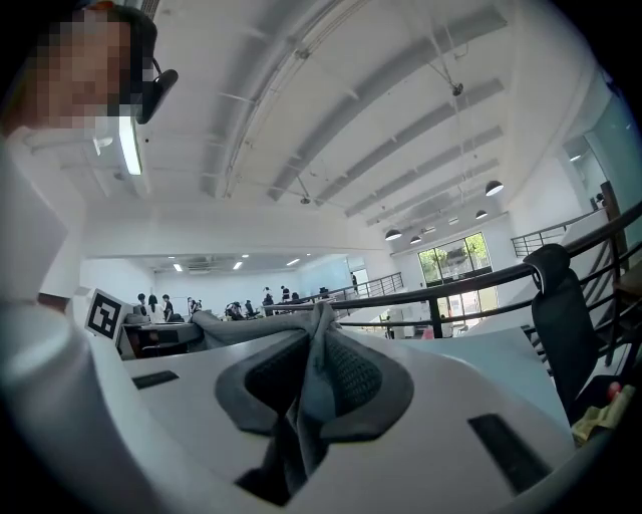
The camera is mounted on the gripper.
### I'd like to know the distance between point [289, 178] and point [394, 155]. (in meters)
About 2.609 m apart.

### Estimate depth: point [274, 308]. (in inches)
Around 104.3 in.

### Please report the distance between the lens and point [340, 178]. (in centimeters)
Maybe 386.0 cm.

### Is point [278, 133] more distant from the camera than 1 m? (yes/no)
Yes

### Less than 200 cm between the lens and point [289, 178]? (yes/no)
No

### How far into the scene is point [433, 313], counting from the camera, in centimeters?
Maybe 86.0 cm.

